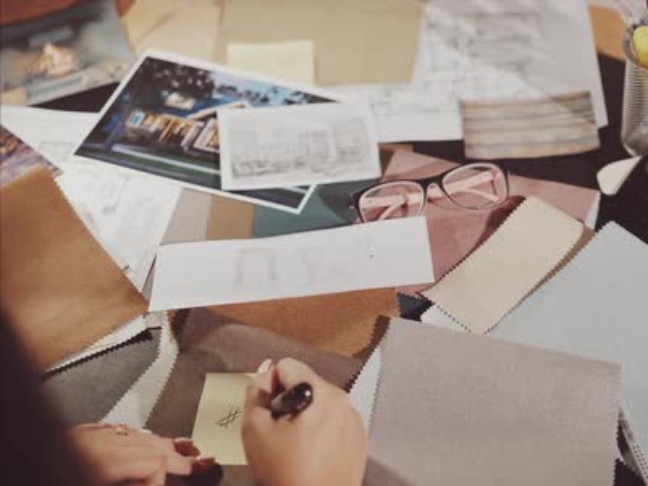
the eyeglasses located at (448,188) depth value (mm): 1194
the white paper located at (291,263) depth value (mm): 1154
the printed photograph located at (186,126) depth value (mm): 1263
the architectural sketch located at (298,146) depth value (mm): 1241
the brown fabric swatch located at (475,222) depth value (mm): 1174
